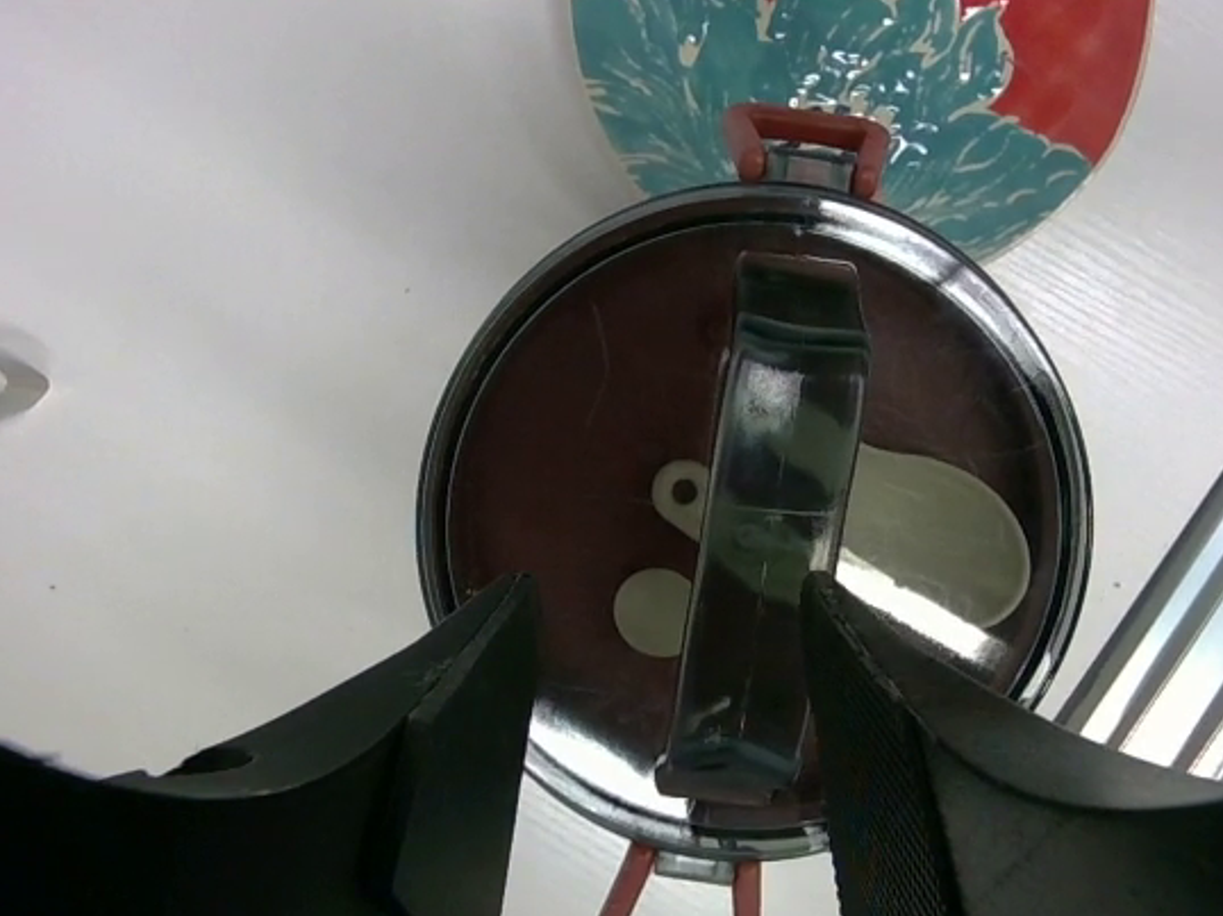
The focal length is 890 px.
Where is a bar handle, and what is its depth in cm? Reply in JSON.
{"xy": [771, 503], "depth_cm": 14.9}
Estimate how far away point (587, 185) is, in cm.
35.4
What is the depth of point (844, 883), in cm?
11.4
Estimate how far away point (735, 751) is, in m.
0.16
